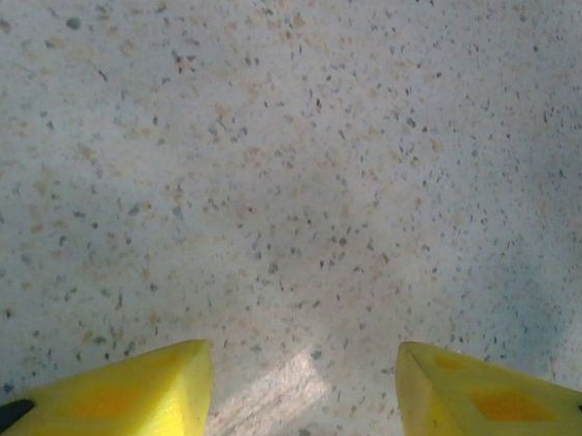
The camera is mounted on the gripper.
true distance pixel column 263, row 68 to pixel column 9, row 104: 7.2 centimetres
depth difference (pixel column 281, row 388 farther than pixel column 9, row 104): 3.4 centimetres
pixel column 263, row 68 camera depth: 13.2 centimetres
more remote of pixel column 19, row 42 and pixel column 529, row 47: Pixel column 529, row 47
pixel column 140, row 112 z-depth: 11.4 centimetres
pixel column 231, row 414 depth: 12.5 centimetres
